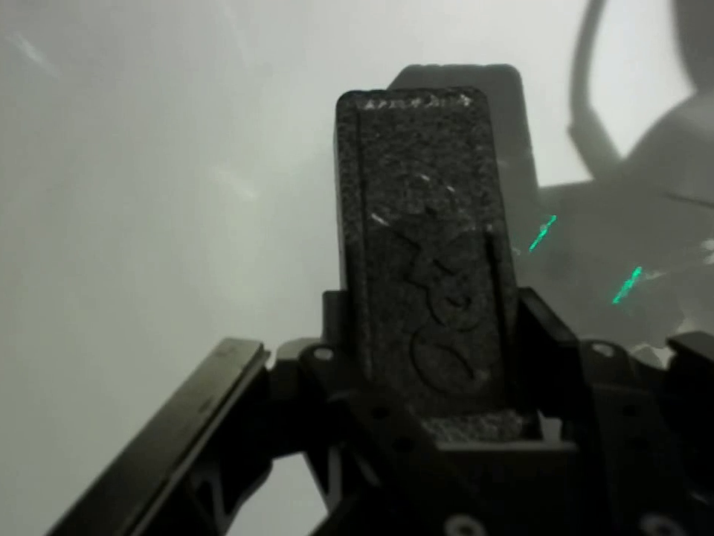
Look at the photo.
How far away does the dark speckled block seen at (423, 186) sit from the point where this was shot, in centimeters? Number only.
16.2
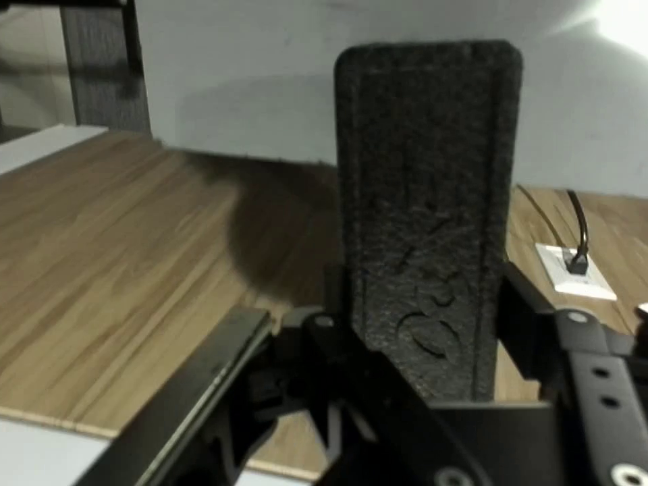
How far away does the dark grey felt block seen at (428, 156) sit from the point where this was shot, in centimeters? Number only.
14.8
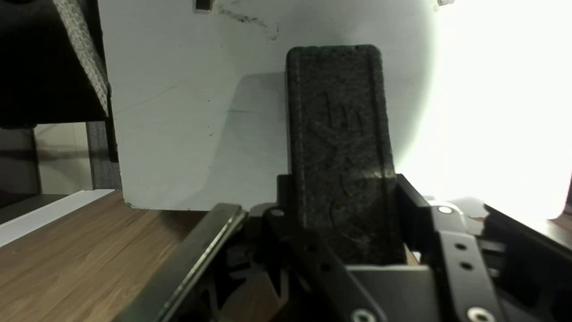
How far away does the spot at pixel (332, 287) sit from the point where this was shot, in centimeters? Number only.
7.9
